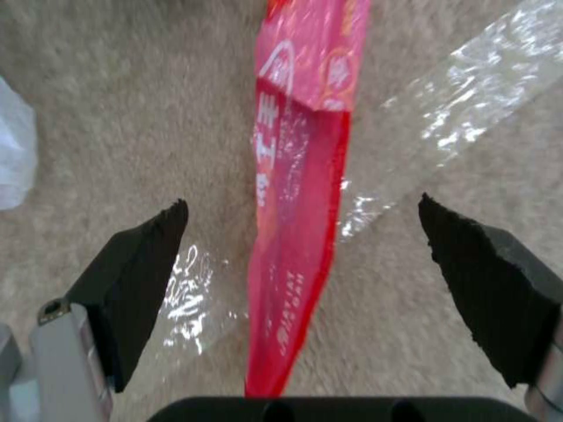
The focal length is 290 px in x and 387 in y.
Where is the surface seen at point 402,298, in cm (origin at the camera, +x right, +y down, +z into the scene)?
(6.7, 3.6, 15.8)

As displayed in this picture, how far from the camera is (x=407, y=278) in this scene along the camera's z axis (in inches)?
6.24

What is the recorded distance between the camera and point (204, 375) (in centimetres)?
14.9

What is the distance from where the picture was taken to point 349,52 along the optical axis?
0.401 feet

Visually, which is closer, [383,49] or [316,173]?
[316,173]

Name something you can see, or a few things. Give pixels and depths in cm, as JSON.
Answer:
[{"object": "red wrapper", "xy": [299, 194], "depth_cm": 12.8}]

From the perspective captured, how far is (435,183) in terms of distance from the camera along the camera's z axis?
6.25 inches

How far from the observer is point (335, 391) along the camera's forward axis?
0.513 ft

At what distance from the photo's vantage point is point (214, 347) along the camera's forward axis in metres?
0.149

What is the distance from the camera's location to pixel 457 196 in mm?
160

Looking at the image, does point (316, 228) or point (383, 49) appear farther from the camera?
point (383, 49)

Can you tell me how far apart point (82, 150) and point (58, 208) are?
2.4cm

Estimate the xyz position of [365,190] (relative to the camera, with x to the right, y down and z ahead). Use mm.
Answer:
(45, -9, 155)

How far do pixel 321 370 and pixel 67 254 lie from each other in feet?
0.450

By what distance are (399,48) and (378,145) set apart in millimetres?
41

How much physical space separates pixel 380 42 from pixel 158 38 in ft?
0.380

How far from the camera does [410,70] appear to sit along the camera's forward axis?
156mm

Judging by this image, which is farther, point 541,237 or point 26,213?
point 541,237
